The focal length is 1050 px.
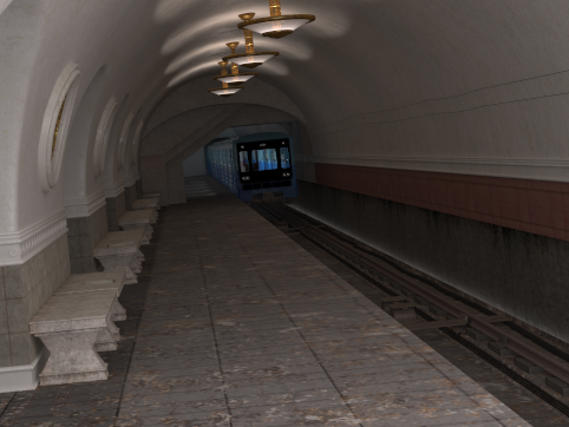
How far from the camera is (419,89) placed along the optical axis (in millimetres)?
17351

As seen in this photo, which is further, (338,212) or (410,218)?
(338,212)

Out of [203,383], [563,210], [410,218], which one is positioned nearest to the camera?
[203,383]

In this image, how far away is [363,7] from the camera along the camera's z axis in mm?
15651

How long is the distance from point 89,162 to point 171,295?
2.73 m

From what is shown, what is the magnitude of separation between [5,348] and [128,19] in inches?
187

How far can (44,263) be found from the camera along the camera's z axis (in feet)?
30.5

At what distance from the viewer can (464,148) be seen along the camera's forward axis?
16.0 meters

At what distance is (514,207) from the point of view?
46.1ft

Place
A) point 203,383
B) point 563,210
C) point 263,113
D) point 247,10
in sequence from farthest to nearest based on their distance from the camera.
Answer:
point 263,113 → point 247,10 → point 563,210 → point 203,383

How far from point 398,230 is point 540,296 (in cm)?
847

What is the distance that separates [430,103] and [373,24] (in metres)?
1.70

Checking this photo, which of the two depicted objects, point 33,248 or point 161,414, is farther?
point 33,248

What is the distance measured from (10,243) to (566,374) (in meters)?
5.94

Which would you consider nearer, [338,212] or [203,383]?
[203,383]

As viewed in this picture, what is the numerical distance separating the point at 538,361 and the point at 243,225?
11.5m

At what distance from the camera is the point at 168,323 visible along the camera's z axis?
34.8 ft

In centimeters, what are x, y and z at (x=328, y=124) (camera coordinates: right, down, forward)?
(119, -243, 2865)

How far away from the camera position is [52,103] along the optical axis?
9.00 metres

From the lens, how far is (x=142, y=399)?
24.5 feet

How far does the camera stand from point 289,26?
1320 centimetres

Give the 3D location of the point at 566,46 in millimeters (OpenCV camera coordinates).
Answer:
(2834, -1698, 10861)

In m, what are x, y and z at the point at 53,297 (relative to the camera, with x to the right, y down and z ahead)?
(-2.10, 0.77, 9.46)
